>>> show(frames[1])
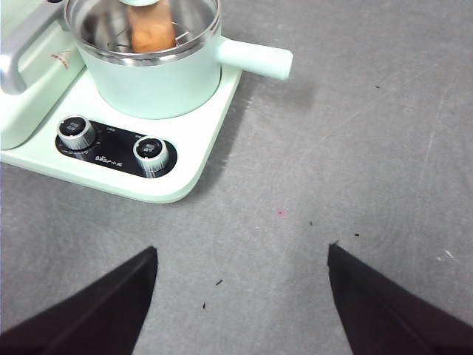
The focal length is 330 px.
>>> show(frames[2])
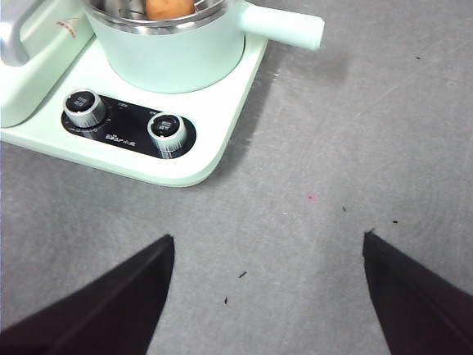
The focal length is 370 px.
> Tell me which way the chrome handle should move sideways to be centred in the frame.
right
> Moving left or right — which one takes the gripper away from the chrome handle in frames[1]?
right
